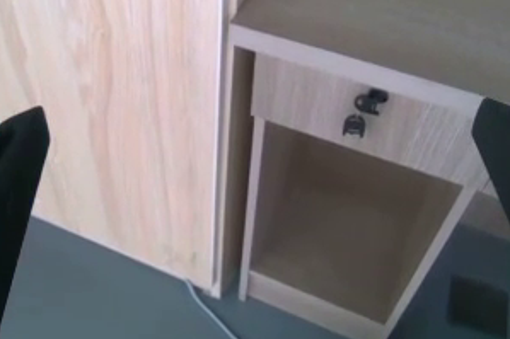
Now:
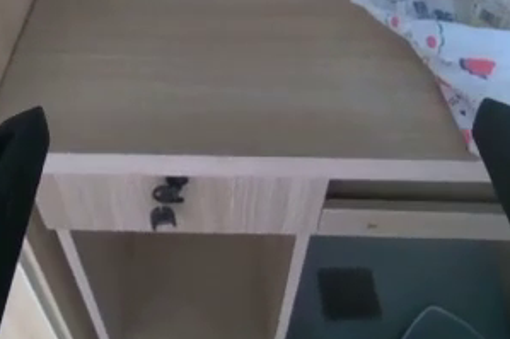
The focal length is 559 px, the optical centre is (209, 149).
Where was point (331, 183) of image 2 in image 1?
out of view
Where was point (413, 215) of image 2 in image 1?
out of view
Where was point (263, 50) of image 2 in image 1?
[487, 14]
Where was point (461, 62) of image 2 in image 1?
out of view
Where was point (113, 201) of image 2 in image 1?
[316, 102]
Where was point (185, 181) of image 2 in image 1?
[384, 98]
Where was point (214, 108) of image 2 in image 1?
[429, 45]
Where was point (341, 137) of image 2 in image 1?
out of view
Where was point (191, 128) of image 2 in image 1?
[406, 54]
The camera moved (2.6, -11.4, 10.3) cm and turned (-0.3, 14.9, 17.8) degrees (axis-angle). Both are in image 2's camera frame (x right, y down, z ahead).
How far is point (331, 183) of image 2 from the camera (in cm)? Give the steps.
Same point in image 1: out of view, so can't triangulate
Estimated depth ≈ 54.5 cm
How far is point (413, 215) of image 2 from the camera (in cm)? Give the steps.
Same point in image 1: out of view, so can't triangulate
Estimated depth ≈ 55.0 cm
